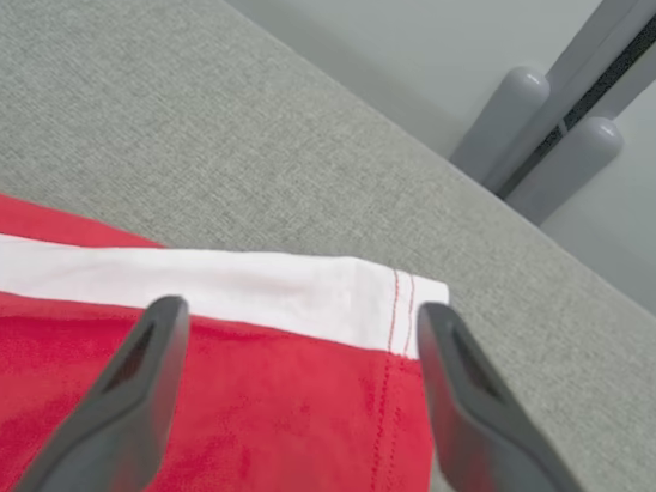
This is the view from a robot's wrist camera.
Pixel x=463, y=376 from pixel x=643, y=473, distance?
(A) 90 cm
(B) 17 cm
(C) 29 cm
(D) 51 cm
(B)
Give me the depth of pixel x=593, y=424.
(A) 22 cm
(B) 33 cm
(A)
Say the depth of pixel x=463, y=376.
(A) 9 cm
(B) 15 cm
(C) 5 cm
(A)
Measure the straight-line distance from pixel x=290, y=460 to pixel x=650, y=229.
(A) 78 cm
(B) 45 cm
(B)
